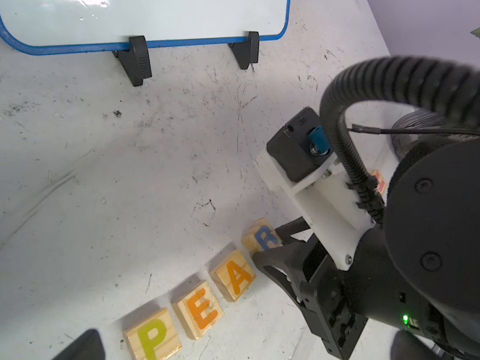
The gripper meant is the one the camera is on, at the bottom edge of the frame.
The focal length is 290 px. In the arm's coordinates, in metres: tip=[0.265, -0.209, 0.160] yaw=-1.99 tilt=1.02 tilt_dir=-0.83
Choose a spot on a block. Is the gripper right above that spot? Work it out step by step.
Block: at (154, 342)
Going straight down, the gripper lands at: (146, 335)
Offset right in the picture: about 0.007 m
Offset up in the picture: about -0.005 m
Picture right, in the arm's axes = (cos(yaw), sin(yaw)) = (cos(-1.99), sin(-1.99)) = (-0.407, -0.913)
Picture up, in the arm's axes = (-sin(yaw), cos(yaw)) = (0.913, -0.407)
Move = offset right * picture right + offset up * picture up = 0.007 * (-0.407, -0.913) + (-0.005) * (0.913, -0.407) = (-0.007, -0.004) m
New position = tip + move = (0.265, -0.209) + (-0.007, -0.004) = (0.258, -0.213) m
Length of the move = sqrt((-0.007)^2 + (-0.004)^2) = 0.008 m
Lined up (within 0.02 m)? 0.008 < 0.02, so yes
